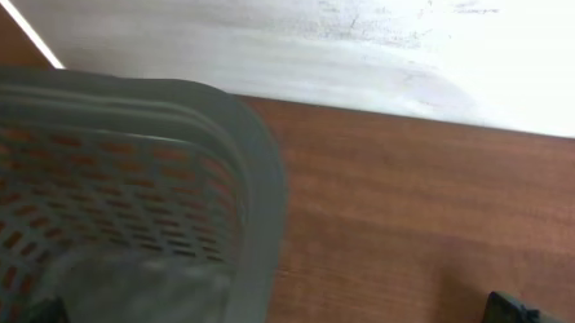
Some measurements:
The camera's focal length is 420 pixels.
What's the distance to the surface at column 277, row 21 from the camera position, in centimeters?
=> It's roughly 45.5 centimeters from the lens.
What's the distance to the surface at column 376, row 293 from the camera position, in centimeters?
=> It's roughly 44.0 centimeters from the lens.
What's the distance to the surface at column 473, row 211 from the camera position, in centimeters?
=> It's roughly 47.8 centimeters from the lens.
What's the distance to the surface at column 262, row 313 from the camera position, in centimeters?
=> It's roughly 16.5 centimeters from the lens.
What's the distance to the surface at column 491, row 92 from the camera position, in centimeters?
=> It's roughly 48.0 centimeters from the lens.
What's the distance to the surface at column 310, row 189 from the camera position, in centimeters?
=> It's roughly 50.3 centimeters from the lens.
